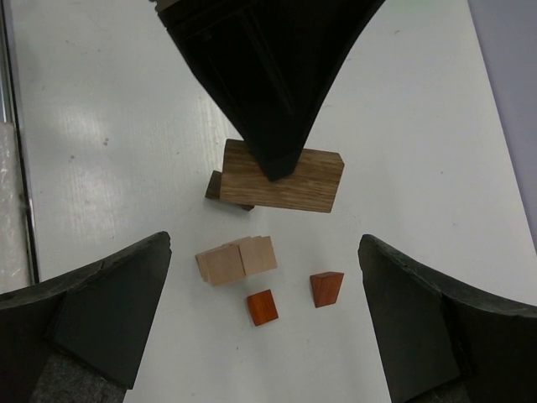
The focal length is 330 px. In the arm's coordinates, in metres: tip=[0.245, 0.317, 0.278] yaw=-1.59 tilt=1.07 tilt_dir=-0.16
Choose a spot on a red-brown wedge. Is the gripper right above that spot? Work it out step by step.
Red-brown wedge: pixel (326, 289)
Going straight down, the gripper lands at: (228, 249)
Error right in the image ≈ 0.133 m
Error up in the image ≈ -0.045 m
Image right, in the arm's axes = (cos(yaw), sin(yaw)) = (cos(-1.59), sin(-1.59)) = (-0.019, -1.000)
Image up, in the arm's axes = (-sin(yaw), cos(yaw)) = (1.000, -0.019)
Move = error right * image right + error up * image up = 0.133 * (-0.019, -1.000) + (-0.045) * (1.000, -0.019) = (-0.048, -0.132) m
Target = tip + move = (0.245, 0.317) + (-0.048, -0.132) = (0.197, 0.185) m
Distance to move = sqrt((-0.048)^2 + (-0.132)^2) = 0.140 m
Lined up (within 0.02 m)? 0.140 >= 0.02, so no
